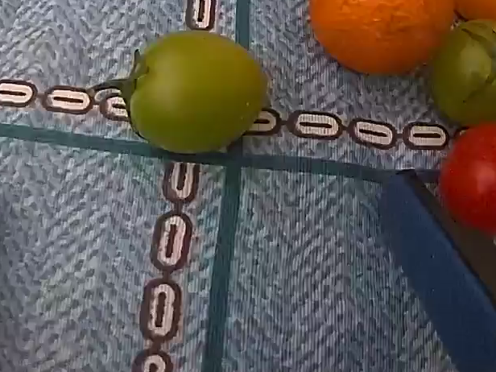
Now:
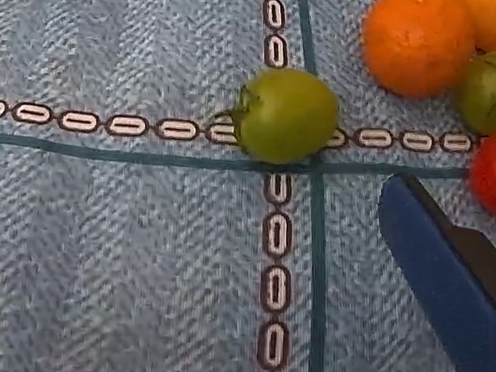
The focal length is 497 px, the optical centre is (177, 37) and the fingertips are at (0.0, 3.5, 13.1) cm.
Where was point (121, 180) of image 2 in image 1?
out of view
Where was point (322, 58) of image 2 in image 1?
[259, 20]
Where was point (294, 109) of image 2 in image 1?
[205, 82]
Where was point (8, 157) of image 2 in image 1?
out of view
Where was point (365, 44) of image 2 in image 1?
[313, 3]
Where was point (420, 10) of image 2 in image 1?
out of view
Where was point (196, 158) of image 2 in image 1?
[86, 136]
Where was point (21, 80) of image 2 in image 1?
out of view
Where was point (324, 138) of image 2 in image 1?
[246, 122]
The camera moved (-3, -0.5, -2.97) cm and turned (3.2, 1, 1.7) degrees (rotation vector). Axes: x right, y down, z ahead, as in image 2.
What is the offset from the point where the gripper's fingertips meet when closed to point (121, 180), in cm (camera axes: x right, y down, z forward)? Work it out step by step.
Same point in image 1: out of view, so can't triangulate
Depth by eye: about 14.4 cm
Right of the camera: about -1.7 cm
Down from the camera: about 4.3 cm
Offset = (right, down, depth) - fingertips = (-1.7, 4.3, 14.4) - (0.0, 3.5, 13.1) = (-1.7, 0.8, 1.3) cm
Between the fingers? maybe
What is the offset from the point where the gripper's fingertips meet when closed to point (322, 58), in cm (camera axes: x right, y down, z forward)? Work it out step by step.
Same point in image 1: (259, 20)
Lens distortion: small
With the camera's turn undone = (259, 20) rotated by (-3.2, -1, -1.7) degrees = (250, 45)
Disparity in x = 250 - 322 = -72 px
Pixels from centre = 250 - 177 = 73 px
Depth = (focal length * move right - pixels from centre * move ahead) / disparity = (497 * (-3) - 73 * (-2.97)) / (-72) = (-1491 - (-216.81)) / (-72) = -1274.19 / (-72) = 17.7 cm
Right of the camera: about 5.3 cm
Down from the camera: about 0.8 cm
Offset = (right, down, depth) - fingertips = (5.3, 0.8, 17.7) - (0.0, 3.5, 13.1) = (5.3, -2.7, 4.6) cm
Between the fingers? no
